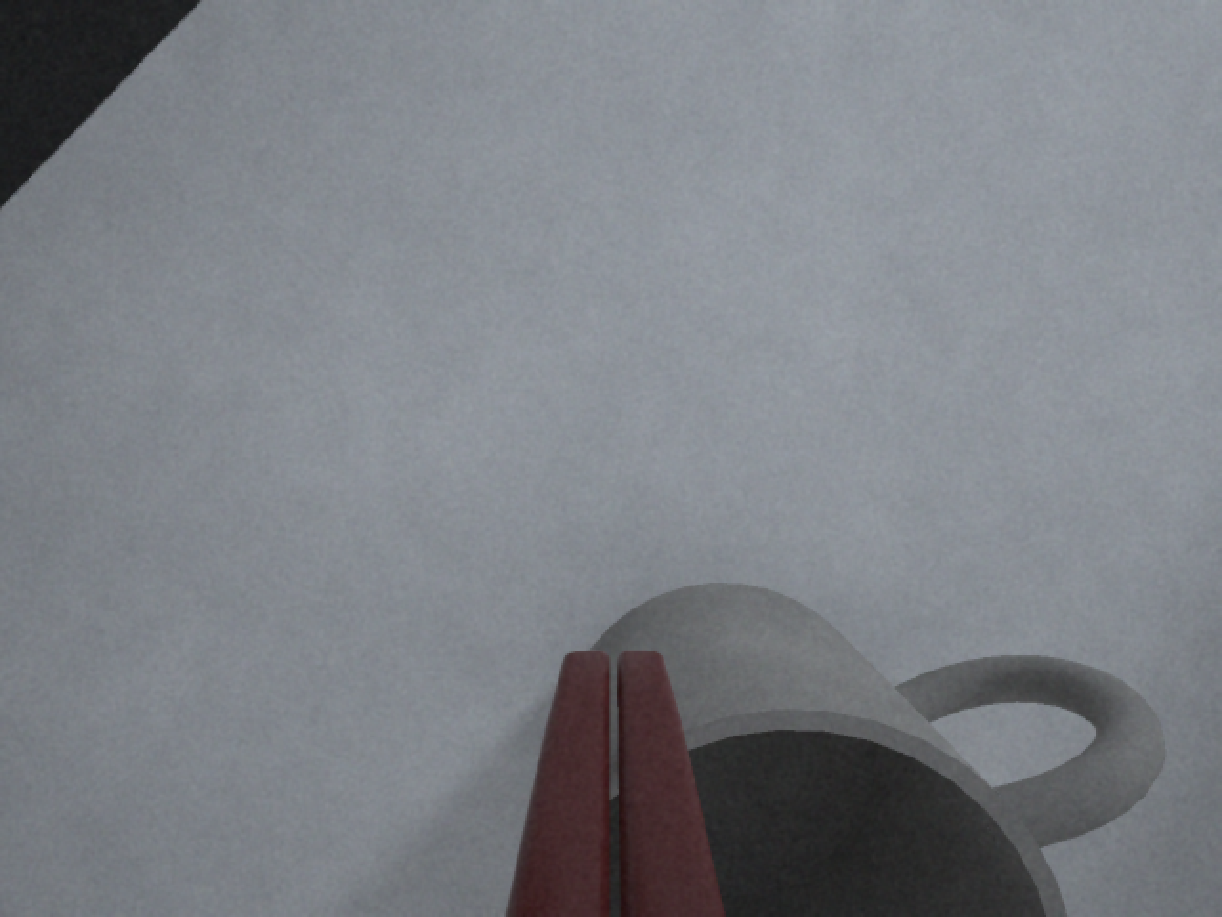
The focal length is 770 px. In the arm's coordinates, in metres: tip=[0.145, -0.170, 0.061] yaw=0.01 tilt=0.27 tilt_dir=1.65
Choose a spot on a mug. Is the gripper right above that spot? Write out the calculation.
Mug: at (865, 797)
Spot straight below the gripper: (619, 567)
Error right in the image ≈ 0.062 m
Error up in the image ≈ -0.058 m
Image right, in the arm's axes = (cos(yaw), sin(yaw)) = (cos(0.01), sin(0.01)) = (1.000, 0.010)
Image up, in the arm's axes = (-sin(yaw), cos(yaw)) = (-0.010, 1.000)
Move = error right × image right + error up × image up = 0.062 × (1.000, 0.010) + (-0.058) × (-0.010, 1.000) = (0.063, -0.057) m
New position = tip + move = (0.145, -0.170) + (0.063, -0.057) = (0.208, -0.227) m
Distance to move = √(0.063² + (-0.057)²) = 0.085 m
Lined up (within 0.02 m)? 0.085 ≥ 0.02, so no
